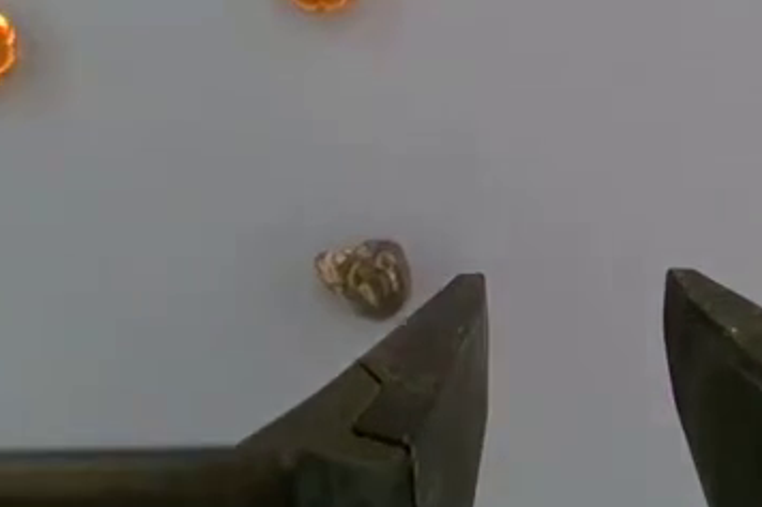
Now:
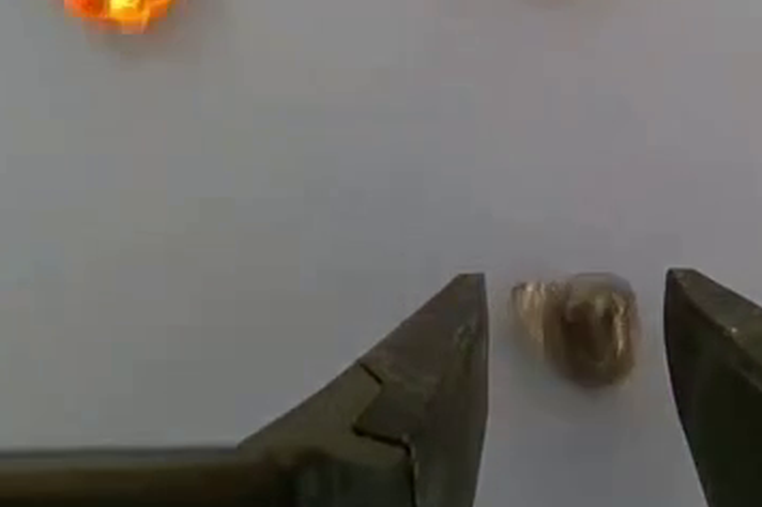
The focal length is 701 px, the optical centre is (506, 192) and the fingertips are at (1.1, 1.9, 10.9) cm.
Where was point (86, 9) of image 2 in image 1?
out of view
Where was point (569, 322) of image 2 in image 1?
[357, 278]
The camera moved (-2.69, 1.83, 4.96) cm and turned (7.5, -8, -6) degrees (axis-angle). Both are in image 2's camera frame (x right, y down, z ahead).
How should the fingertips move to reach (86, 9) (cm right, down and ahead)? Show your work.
In image 1: out of view, so can't triangulate
Depth by eye ≈ 12.6 cm
Right of the camera = (x - centre x) * depth / focal length = (86 - 506) * 12.6 / 701 = -7.5 cm
Down from the camera = (y - centre y) * depth / focal length = (9 - 192) * 12.6 / 701 = -3.3 cm
Offset = (right, down, depth) - fingertips = (-7.5, -3.3, 12.6) - (1.1, 1.9, 10.9) = (-8.6, -5.2, 1.7) cm
Between the fingers? no
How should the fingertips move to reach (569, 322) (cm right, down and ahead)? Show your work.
In image 1: (357, 278)
Lens distortion: small
Corrected for the turn = (357, 278) rotated by (-7.5, 8, 6) degrees = (442, 359)
Parallax in x = 442 - 569 = -127 px
Pixels from centre = 442 - 506 = -64 px
Depth = (focal length * move right - pixels from centre * move ahead) / parallax = (701 * (-2.69) - (-64) * 4.96) / (-127) = (-1885.69 - (-317.44)) / (-127) = -1568.25 / (-127) = 12.3 cm
Right of the camera = (x - centre x) * depth / focal length = (569 - 506) * 12.3 / 701 = 1.1 cm
Down from the camera = (y - centre y) * depth / focal length = (322 - 192) * 12.3 / 701 = 2.3 cm
Offset = (right, down, depth) - fingertips = (1.1, 2.3, 12.3) - (1.1, 1.9, 10.9) = (0.0, 0.4, 1.4) cm
Between the fingers? maybe
